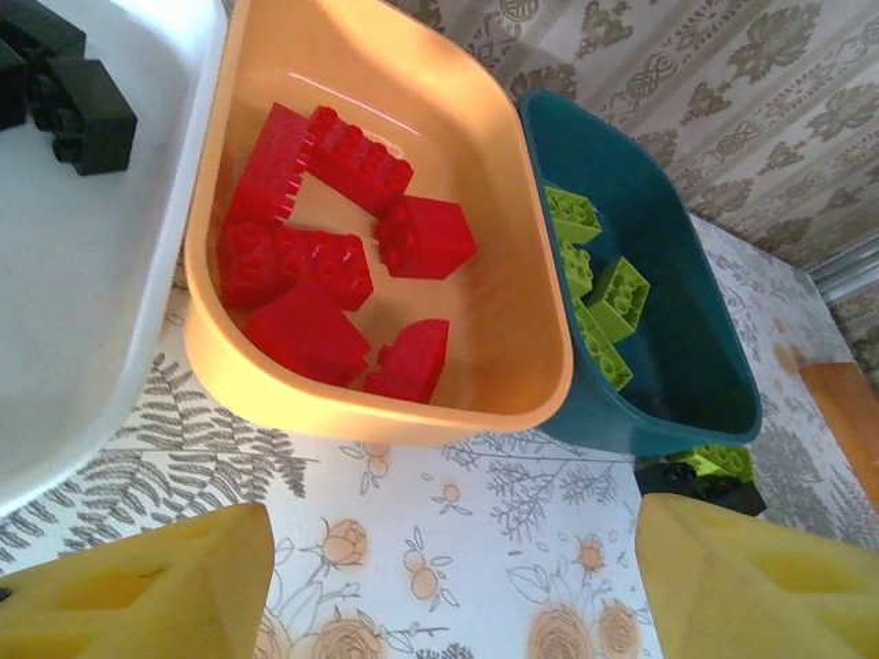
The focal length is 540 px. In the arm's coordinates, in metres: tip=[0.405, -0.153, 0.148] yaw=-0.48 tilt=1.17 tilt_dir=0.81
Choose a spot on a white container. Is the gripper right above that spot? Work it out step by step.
White container: at (83, 302)
Going straight down, the gripper lands at: (243, 619)
Offset right in the picture ≈ -0.083 m
Offset up in the picture ≈ 0.097 m
Picture right, in the arm's axes = (cos(yaw), sin(yaw)) = (cos(-0.48), sin(-0.48)) = (0.887, -0.462)
Picture up, in the arm's axes = (-sin(yaw), cos(yaw)) = (0.462, 0.887)
Move = offset right × picture right + offset up × picture up = -0.083 × (0.887, -0.462) + 0.097 × (0.462, 0.887) = (-0.029, 0.124) m
Goal = tip + move = (0.405, -0.153) + (-0.029, 0.124) = (0.376, -0.029) m
Length of the move = √((-0.029)² + 0.124²) = 0.127 m
Lined up (within 0.02 m)? 0.127 ≥ 0.02, so no
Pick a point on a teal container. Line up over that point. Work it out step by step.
Teal container: at (687, 378)
Going straight down, the gripper lands at: (243, 619)
Offset right in the picture ≈ 0.254 m
Offset up in the picture ≈ 0.160 m
Picture right, in the arm's axes = (cos(yaw), sin(yaw)) = (cos(-0.48), sin(-0.48)) = (0.887, -0.462)
Picture up, in the arm's axes = (-sin(yaw), cos(yaw)) = (0.462, 0.887)
Move = offset right × picture right + offset up × picture up = 0.254 × (0.887, -0.462) + 0.160 × (0.462, 0.887) = (0.299, 0.025) m
Goal = tip + move = (0.405, -0.153) + (0.299, 0.025) = (0.704, -0.128) m
Length of the move = √(0.299² + 0.025²) = 0.300 m
Already lined up (within 0.02 m)? 0.300 ≥ 0.02, so no
